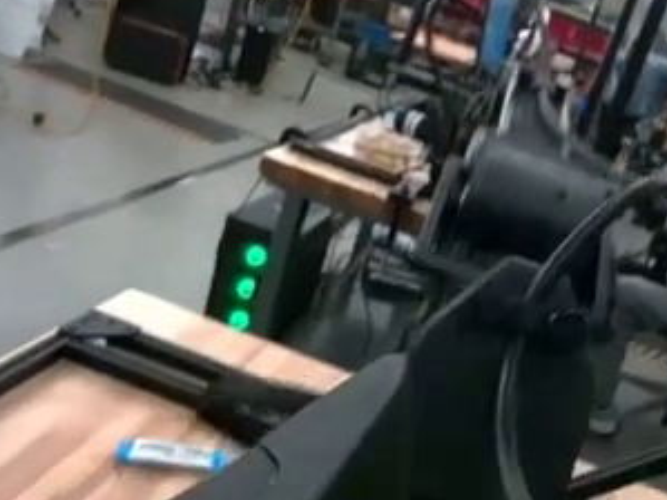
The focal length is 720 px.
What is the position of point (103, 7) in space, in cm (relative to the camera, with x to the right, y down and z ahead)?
(-163.0, -177.0, 577.6)

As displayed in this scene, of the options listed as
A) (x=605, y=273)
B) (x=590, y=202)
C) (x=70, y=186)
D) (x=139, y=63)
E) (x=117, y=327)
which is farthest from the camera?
(x=139, y=63)

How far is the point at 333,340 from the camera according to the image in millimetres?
2640

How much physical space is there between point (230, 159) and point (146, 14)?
1.558m

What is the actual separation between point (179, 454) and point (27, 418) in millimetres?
141

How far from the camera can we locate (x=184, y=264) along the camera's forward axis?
3256mm

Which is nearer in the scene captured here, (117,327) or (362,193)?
(117,327)

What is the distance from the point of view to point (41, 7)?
17.314ft

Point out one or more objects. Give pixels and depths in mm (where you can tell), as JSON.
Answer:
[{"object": "black frame rail", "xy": [192, 385], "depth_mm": 826}, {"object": "small blue-and-white candy packet", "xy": [170, 452], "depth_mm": 726}, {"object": "wooden table", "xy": [14, 452], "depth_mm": 694}, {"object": "black cable", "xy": [511, 440]}]

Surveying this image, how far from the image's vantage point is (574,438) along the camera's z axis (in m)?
0.213

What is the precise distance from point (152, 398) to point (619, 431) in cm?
235.6

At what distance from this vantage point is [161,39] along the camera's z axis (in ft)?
18.627

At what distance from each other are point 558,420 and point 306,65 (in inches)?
248.49

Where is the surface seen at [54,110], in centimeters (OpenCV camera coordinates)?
(-161.1, -82.5, 473.8)

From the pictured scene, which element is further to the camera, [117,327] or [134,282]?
[134,282]

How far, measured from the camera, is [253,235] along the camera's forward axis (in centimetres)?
241.1

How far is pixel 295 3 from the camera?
19.150ft

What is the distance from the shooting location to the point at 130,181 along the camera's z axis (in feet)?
13.079
